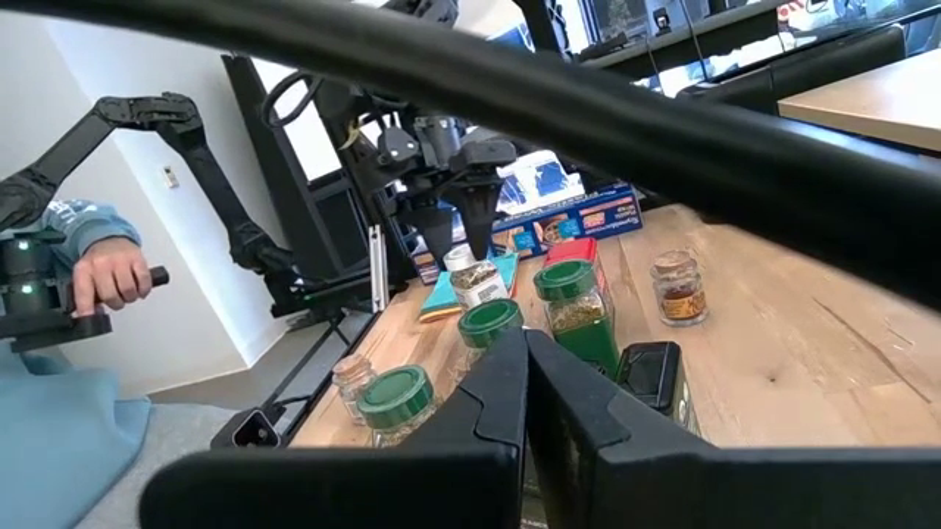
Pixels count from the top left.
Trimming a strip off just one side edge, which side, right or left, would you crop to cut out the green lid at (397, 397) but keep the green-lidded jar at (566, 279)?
Left
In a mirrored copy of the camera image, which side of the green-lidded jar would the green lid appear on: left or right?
Right
